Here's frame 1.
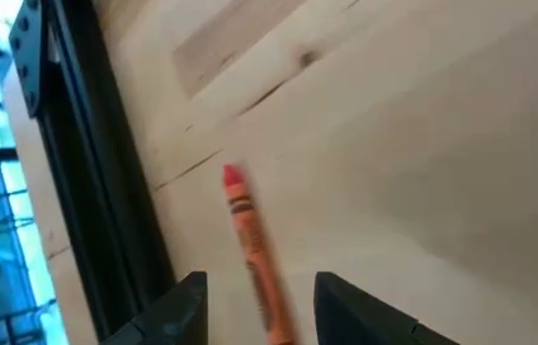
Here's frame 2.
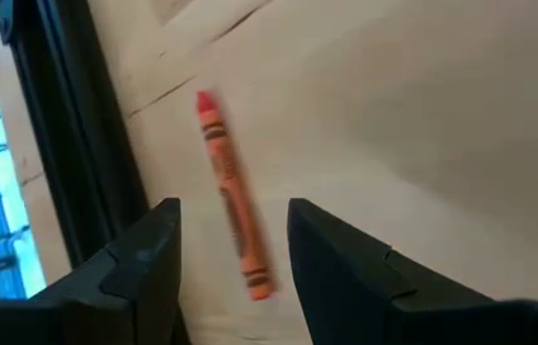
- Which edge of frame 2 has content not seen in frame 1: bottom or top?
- bottom
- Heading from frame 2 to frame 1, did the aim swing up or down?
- up
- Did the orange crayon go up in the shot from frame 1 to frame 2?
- yes
